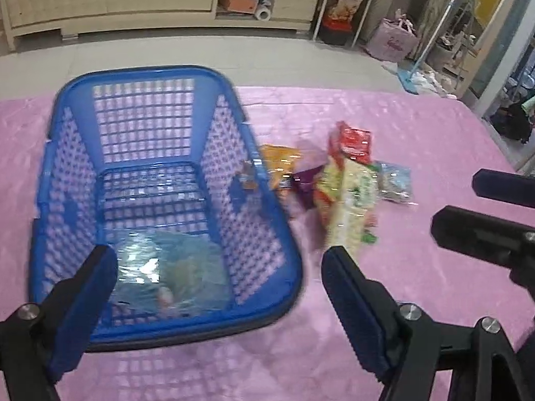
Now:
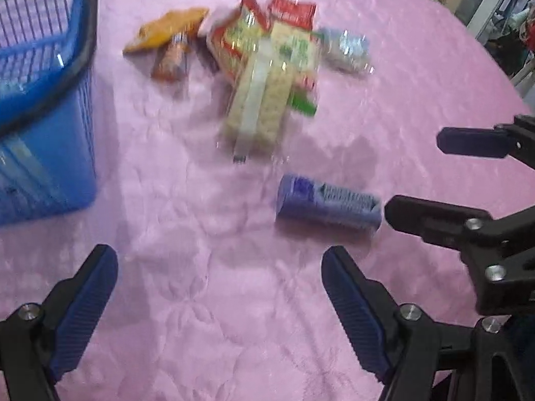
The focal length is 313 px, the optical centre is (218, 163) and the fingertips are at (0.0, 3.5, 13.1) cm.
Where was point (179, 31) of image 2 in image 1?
[281, 175]
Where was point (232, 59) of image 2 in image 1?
[324, 205]
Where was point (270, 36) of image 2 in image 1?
[343, 175]
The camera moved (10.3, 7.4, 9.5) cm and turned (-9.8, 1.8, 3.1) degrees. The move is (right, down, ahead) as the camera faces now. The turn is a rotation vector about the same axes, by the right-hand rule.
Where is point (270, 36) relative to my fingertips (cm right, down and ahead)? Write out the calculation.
In image 1: (343, 175)
Lens distortion: too large to triangulate
Depth by eye ≈ 30.7 cm
Right of the camera ≈ 5.5 cm
Down from the camera ≈ -13.4 cm
Offset = (right, down, depth) − fingertips = (5.5, -13.4, 30.7) − (0.0, 3.5, 13.1) = (5.5, -16.9, 17.6) cm
Would closing now pinch that exact spot? no
